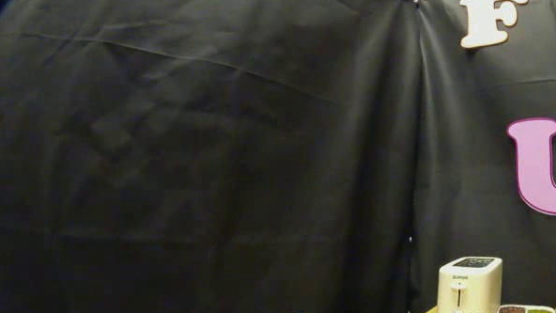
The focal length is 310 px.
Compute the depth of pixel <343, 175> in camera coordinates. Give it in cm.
69.9 cm, roughly.
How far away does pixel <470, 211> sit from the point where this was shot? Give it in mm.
Roughly 704 mm from the viewpoint.
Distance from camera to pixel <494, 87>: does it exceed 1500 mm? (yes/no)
no
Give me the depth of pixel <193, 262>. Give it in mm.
That's 499 mm.
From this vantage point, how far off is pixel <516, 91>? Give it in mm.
Somewhere near 632 mm.
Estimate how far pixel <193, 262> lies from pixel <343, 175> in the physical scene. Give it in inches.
It comes to 16.0 in.
